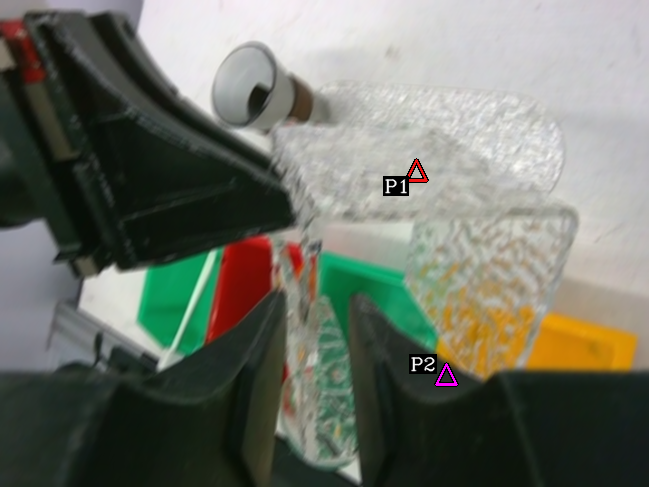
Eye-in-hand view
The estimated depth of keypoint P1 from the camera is 5.9 in.
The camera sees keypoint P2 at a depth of 3.1 in.
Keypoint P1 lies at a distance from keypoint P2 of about 3.4 in.
